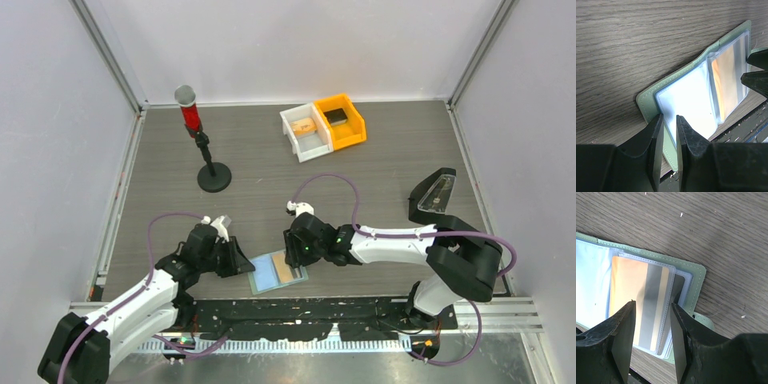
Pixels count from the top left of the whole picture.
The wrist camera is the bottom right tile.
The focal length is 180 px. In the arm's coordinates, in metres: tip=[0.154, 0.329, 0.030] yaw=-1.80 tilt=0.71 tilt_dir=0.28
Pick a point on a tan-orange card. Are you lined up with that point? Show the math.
Tan-orange card: pixel (628, 286)
Going straight down, the gripper lands at: (655, 303)
Error right in the image ≈ -0.027 m
Error up in the image ≈ 0.013 m
Image right, in the arm's axes = (cos(yaw), sin(yaw)) = (cos(-1.80), sin(-1.80)) = (-0.227, -0.974)
Image up, in the arm's axes = (-sin(yaw), cos(yaw)) = (0.974, -0.227)
Move = error right × image right + error up × image up = -0.027 × (-0.227, -0.974) + 0.013 × (0.974, -0.227) = (0.019, 0.023) m
Target = tip + move = (0.154, 0.329) + (0.019, 0.023) = (0.173, 0.352) m
Distance to move = √(0.019² + 0.023²) = 0.030 m
Lined up (within 0.02 m)? 0.030 ≥ 0.02, so no
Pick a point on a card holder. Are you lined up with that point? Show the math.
Card holder: pixel (697, 276)
Going straight down, the gripper lands at: (655, 303)
Error right in the image ≈ 0.035 m
Error up in the image ≈ 0.027 m
Image right, in the arm's axes = (cos(yaw), sin(yaw)) = (cos(-1.80), sin(-1.80)) = (-0.227, -0.974)
Image up, in the arm's axes = (-sin(yaw), cos(yaw)) = (0.974, -0.227)
Move = error right × image right + error up × image up = 0.035 × (-0.227, -0.974) + 0.027 × (0.974, -0.227) = (0.018, -0.040) m
Target = tip + move = (0.154, 0.329) + (0.018, -0.040) = (0.172, 0.289) m
Distance to move = √(0.018² + (-0.040)²) = 0.044 m
Lined up (within 0.02 m)? 0.044 ≥ 0.02, so no
